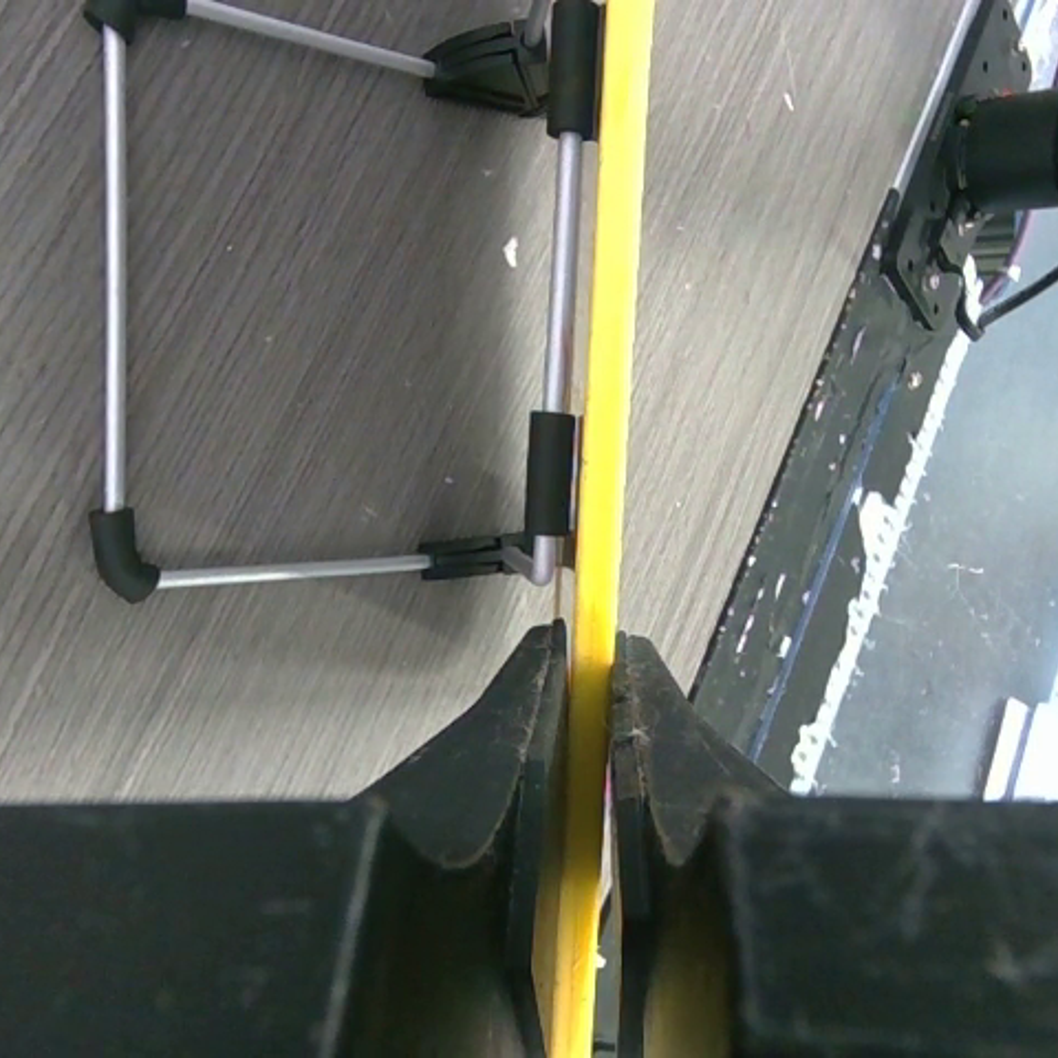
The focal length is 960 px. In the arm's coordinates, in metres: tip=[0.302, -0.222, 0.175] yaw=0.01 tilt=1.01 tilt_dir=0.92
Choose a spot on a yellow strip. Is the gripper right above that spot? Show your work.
Yellow strip: at (587, 704)
Where the gripper would land: (178, 543)
Error right in the picture ≈ -0.015 m, after correcting for the viewing angle (in raw pixels, the point is right of the landing spot)
Error up in the picture ≈ -0.001 m
Picture right, in the arm's axes = (cos(yaw), sin(yaw)) = (cos(0.01), sin(0.01)) = (1.000, 0.010)
Picture up, in the arm's axes = (-sin(yaw), cos(yaw)) = (-0.010, 1.000)
Move = error right · picture right + error up · picture up = -0.015 · (1.000, 0.010) + (-0.001) · (-0.010, 1.000) = (-0.015, -0.001) m
Goal = tip + move = (0.302, -0.222) + (-0.015, -0.001) = (0.287, -0.223) m
Length of the move = √((-0.015)² + (-0.001)²) = 0.015 m
Lined up (within 0.02 m)? 0.015 < 0.02, so yes
